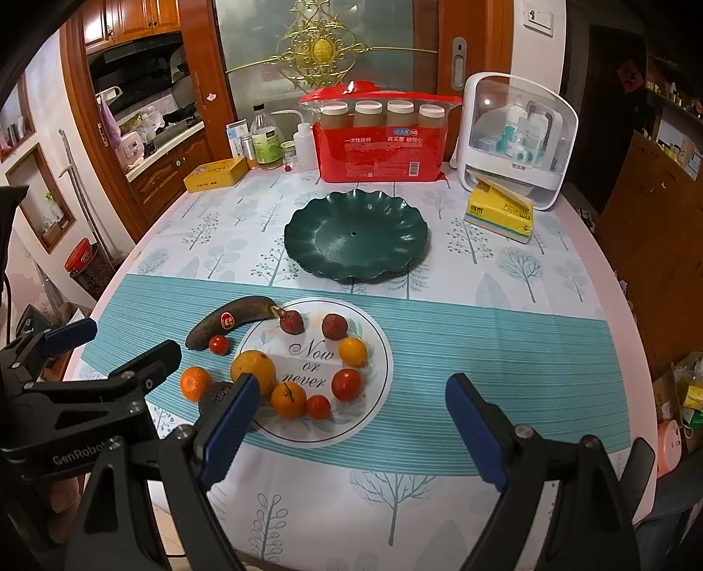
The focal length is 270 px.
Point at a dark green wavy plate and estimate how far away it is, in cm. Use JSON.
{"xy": [360, 234], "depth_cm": 45.0}
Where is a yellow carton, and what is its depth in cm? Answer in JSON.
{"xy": [220, 173], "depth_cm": 60.4}
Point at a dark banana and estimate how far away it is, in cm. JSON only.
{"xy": [255, 308], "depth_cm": 34.2}
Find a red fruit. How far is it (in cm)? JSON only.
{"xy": [335, 326], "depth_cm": 32.2}
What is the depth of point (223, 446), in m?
0.076
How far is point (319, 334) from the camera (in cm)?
34.5
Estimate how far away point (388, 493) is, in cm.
22.3
